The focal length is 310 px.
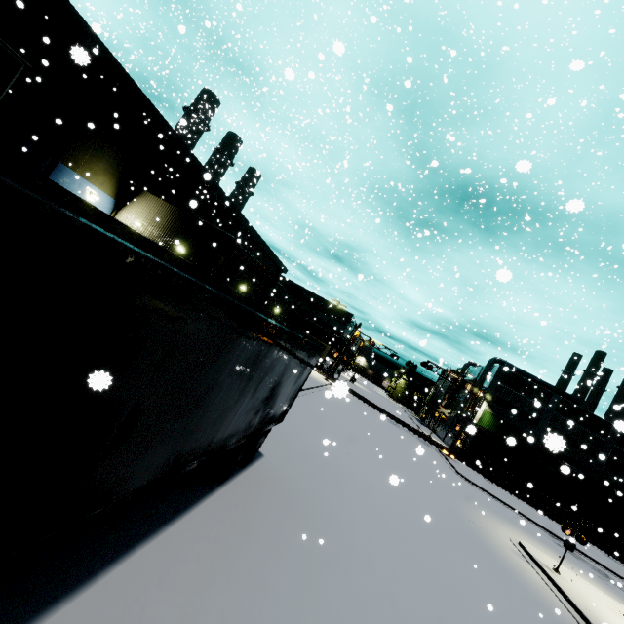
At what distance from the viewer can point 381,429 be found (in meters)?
29.7

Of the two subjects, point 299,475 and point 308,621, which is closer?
point 308,621

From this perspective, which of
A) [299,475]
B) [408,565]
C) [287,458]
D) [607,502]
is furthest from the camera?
[607,502]

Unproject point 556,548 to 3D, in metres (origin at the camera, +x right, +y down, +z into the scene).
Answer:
(17.78, 17.22, 22.72)

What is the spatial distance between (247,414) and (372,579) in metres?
4.94

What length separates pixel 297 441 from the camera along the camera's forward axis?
521 inches

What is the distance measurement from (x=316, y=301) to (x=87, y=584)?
52.0 meters

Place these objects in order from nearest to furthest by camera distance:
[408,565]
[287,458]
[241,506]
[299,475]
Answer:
[241,506] < [408,565] < [299,475] < [287,458]

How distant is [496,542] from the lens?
51.2 feet

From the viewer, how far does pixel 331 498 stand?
9.86m

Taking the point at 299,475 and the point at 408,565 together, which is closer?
the point at 408,565

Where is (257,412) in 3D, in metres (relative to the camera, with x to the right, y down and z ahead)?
(-1.22, 2.27, 7.03)

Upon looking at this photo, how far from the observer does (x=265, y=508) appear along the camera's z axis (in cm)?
743

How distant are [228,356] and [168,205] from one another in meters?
18.2

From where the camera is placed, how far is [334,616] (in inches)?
218

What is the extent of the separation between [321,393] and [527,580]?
18953 millimetres

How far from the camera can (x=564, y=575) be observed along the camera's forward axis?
15.7m

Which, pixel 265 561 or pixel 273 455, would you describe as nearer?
pixel 265 561

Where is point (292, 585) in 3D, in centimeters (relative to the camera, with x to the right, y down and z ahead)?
(-35, 497, 567)

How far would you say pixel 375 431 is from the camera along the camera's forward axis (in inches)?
1053

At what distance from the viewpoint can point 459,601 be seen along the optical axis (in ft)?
27.6

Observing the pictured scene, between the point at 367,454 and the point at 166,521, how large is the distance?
46.2 feet

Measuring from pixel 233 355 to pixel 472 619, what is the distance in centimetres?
952
